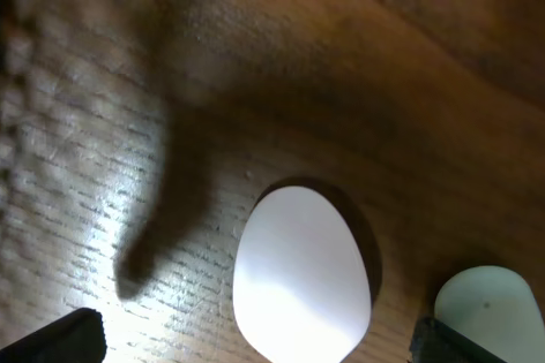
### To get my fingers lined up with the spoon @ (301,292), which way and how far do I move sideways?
0.5in to the right

